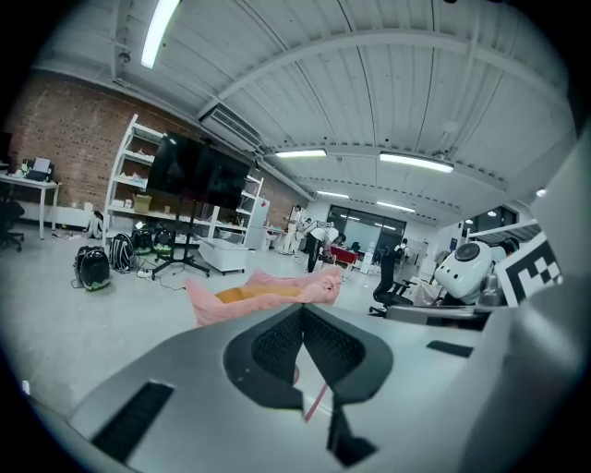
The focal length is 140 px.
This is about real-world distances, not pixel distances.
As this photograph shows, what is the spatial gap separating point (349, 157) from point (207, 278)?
3.537 meters

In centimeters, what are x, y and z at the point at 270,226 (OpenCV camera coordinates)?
(-99.2, -33.6, 489.8)

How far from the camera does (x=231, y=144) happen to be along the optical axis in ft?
9.348

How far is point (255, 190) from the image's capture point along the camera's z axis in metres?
3.376

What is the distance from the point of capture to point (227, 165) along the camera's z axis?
5.367 ft

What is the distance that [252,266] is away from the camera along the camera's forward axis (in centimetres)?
265.3

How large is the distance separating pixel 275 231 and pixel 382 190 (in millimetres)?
3577

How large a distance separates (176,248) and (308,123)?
3305mm

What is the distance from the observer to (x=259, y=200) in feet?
11.429

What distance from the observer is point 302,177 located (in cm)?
494.9

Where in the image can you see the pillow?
(247,295)

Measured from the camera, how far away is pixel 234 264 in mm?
2057

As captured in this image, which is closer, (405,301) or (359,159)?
(405,301)

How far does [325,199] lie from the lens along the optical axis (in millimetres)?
5531

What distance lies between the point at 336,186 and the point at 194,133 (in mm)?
4152

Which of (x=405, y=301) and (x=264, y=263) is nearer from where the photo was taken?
(x=405, y=301)

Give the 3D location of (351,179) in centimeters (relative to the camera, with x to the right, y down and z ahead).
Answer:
(160.7, -170.7, 389.4)

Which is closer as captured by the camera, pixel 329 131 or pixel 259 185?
pixel 329 131
